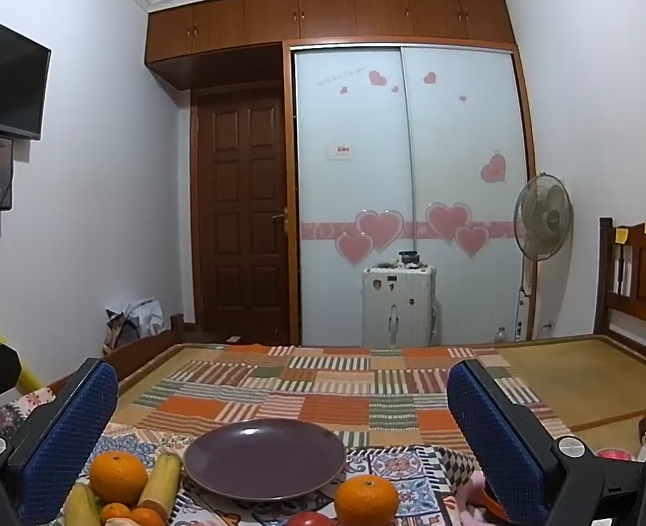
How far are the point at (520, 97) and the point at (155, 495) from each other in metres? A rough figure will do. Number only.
2.7
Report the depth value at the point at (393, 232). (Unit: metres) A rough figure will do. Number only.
2.4
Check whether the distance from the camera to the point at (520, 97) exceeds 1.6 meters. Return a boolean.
True
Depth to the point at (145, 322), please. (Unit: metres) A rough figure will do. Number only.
2.0
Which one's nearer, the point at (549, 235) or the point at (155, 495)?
point at (155, 495)
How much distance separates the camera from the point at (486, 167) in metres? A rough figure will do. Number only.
2.3
